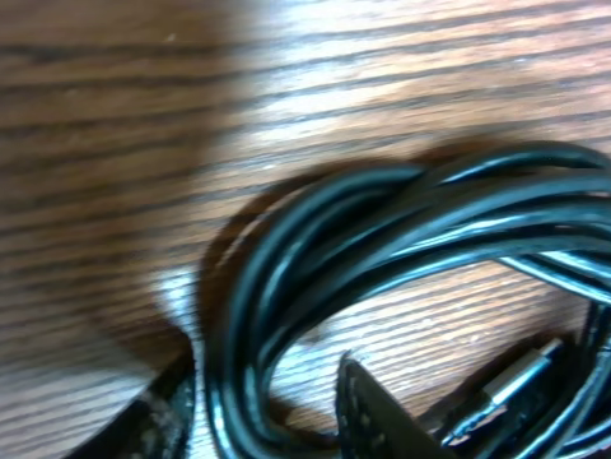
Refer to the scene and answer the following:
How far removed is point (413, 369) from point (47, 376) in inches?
3.72

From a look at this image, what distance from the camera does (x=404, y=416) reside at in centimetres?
6.7

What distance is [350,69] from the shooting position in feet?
0.241

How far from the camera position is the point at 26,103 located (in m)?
0.058

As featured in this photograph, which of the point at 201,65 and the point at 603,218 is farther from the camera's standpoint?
the point at 603,218

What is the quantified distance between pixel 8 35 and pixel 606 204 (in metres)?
0.115

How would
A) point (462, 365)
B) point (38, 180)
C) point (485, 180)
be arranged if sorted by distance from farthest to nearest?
point (462, 365) → point (485, 180) → point (38, 180)

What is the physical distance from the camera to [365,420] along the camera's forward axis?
0.068 m

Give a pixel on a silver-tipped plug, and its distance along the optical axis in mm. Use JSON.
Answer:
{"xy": [518, 375], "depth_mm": 133}

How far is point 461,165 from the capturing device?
0.283ft

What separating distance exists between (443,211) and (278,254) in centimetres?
3.3

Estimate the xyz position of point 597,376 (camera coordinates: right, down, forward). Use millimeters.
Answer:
(86, 44, 129)

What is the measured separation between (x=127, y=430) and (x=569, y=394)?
131 millimetres

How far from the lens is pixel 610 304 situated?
4.31 inches

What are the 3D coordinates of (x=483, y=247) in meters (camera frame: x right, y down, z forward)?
(0.037, 0.004, 0.089)

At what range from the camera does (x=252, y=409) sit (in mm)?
93

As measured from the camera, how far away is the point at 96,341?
0.082 m
